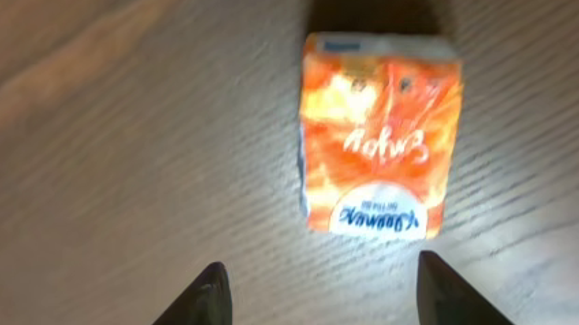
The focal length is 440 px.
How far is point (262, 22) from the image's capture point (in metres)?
0.16

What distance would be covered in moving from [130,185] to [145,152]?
2.0cm

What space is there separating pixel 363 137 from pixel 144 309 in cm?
16.5

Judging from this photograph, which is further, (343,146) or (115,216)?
(115,216)

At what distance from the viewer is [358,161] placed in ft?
0.51

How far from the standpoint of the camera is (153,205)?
210 millimetres

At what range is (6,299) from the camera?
0.832ft

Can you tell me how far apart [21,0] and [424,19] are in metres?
0.15

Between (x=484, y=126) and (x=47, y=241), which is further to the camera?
(x=47, y=241)

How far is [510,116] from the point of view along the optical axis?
0.17m

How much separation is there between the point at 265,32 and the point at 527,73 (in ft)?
0.33

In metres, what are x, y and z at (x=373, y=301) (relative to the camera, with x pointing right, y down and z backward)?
(0.043, 0.070, -0.226)

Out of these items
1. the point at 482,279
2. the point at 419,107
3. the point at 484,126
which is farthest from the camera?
the point at 482,279

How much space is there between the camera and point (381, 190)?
0.525ft

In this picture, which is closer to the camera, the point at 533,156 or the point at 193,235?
the point at 533,156

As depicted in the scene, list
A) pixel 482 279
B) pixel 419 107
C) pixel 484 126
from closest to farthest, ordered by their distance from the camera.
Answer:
pixel 419 107 → pixel 484 126 → pixel 482 279

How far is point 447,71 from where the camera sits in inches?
5.39

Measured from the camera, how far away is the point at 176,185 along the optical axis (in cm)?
20.3

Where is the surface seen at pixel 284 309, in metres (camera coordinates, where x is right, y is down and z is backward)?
(-0.002, 0.076, -0.235)

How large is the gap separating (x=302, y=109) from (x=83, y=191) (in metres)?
0.12

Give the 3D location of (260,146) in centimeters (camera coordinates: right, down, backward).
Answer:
(-1.2, -0.7, -18.9)

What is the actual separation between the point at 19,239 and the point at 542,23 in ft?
0.84

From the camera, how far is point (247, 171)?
195mm
